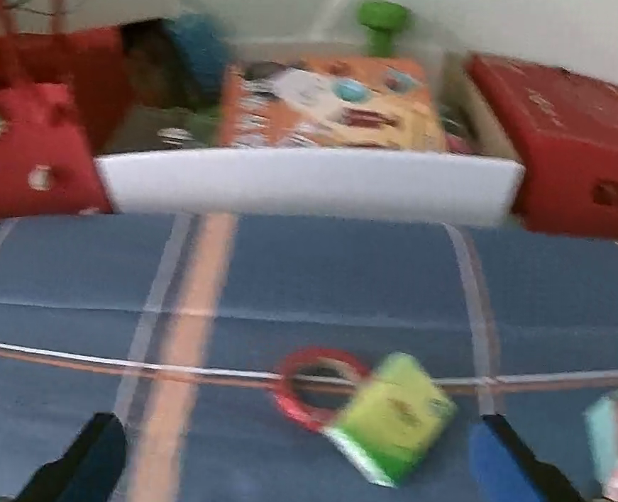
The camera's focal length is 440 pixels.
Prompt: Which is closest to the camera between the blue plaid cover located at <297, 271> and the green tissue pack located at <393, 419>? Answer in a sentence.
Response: In this photo, of the blue plaid cover located at <297, 271> and the green tissue pack located at <393, 419>, the one closer to the camera is the green tissue pack.

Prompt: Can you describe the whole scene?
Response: A blue cloth with pale and orange stripes covers the surface, and a few small objects lie on it. Behind them is a white-fronted open box holding assorted items, with red objects on either side. The dark tips of a gripper show at the bottom corners.

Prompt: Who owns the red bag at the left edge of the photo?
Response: The photo can't tell us who owns the red bag.

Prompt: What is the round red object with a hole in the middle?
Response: It looks like a roll of red tape.

